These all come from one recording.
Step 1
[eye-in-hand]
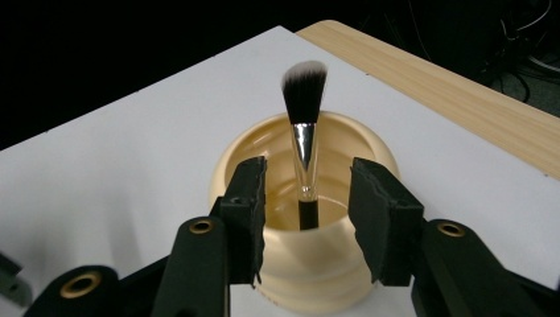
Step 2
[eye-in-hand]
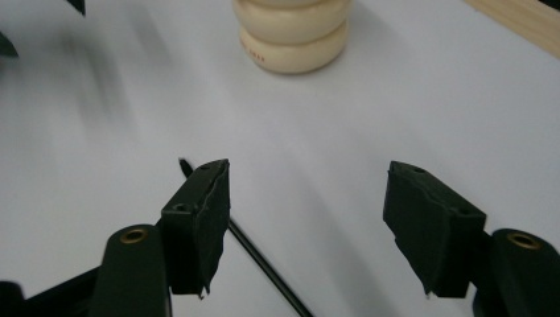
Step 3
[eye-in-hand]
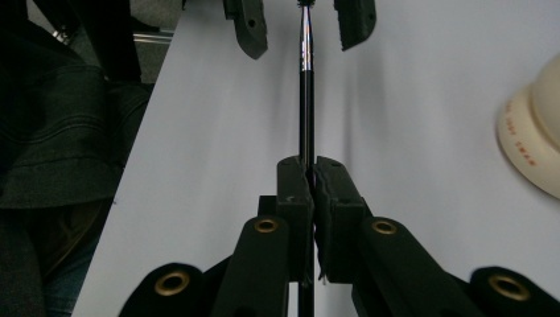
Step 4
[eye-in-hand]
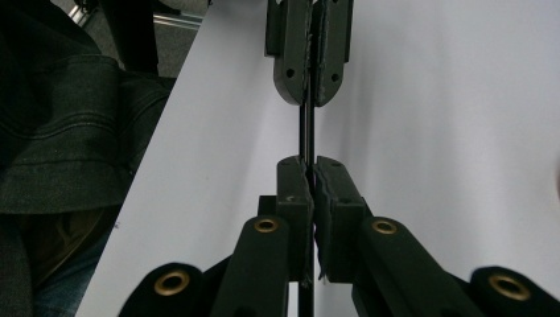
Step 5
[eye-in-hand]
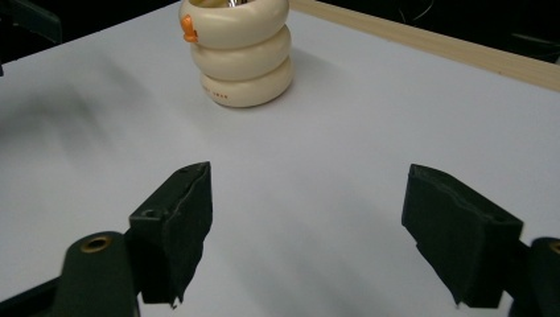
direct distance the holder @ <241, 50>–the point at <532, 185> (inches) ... 10
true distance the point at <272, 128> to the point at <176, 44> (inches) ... 10
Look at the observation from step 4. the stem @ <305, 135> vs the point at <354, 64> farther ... point at <354, 64>
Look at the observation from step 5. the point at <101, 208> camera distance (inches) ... 9
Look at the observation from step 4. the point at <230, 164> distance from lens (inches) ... 8
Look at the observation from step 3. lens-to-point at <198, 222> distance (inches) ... 7
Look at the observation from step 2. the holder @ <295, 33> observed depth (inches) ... 9
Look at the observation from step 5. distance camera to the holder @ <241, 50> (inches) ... 10
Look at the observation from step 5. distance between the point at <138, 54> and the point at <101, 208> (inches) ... 11
